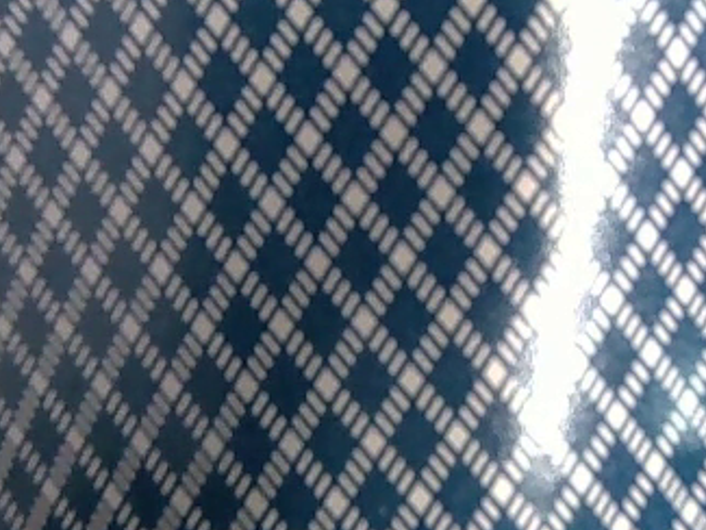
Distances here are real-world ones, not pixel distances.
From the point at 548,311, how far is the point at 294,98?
0.02 m

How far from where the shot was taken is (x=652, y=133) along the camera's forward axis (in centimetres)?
4.5

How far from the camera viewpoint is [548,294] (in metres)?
0.05

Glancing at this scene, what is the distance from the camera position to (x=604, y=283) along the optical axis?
0.05 m

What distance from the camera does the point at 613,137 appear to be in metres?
0.04

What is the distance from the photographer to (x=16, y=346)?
5.4 cm

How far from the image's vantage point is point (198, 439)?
5.0cm

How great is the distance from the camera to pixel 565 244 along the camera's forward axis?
4.5 centimetres

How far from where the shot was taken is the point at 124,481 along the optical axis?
0.05 meters

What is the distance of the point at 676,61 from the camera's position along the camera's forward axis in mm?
45

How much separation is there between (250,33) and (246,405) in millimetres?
21

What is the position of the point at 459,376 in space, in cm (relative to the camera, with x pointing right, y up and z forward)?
(0.6, -0.6, 4.7)

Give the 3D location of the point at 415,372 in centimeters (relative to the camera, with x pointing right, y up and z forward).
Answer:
(0.4, -0.6, 4.7)

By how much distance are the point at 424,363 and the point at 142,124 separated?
0.02 metres

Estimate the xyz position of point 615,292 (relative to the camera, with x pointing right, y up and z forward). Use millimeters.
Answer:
(15, -1, 46)

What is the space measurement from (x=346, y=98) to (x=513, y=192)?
10 millimetres

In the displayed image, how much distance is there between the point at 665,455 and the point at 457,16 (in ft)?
0.09
